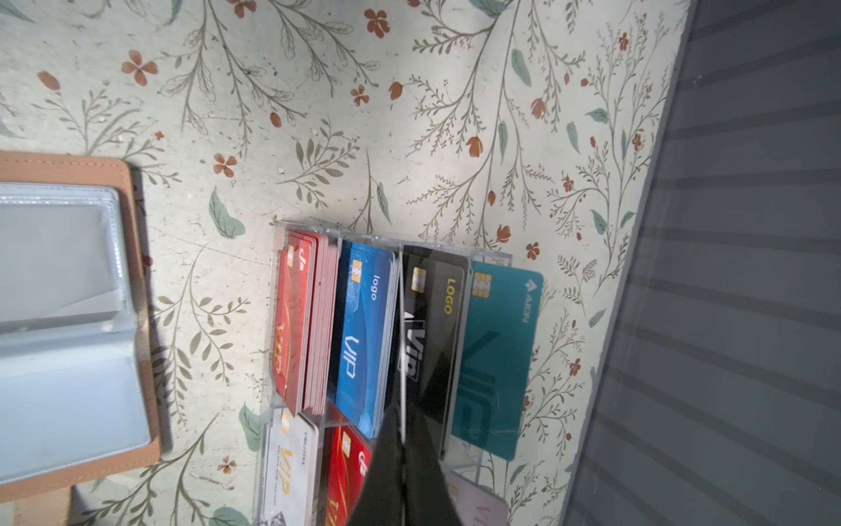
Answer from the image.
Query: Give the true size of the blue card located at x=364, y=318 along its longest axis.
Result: Best guess, 3.5 in.
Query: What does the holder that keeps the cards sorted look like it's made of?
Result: It looks like clear plastic or acrylic.
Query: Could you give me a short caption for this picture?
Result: Colourful plastic cards stand in a clear organizer on a floral-patterned surface.
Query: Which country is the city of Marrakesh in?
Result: Morocco
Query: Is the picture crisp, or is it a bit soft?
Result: A bit soft and hazy
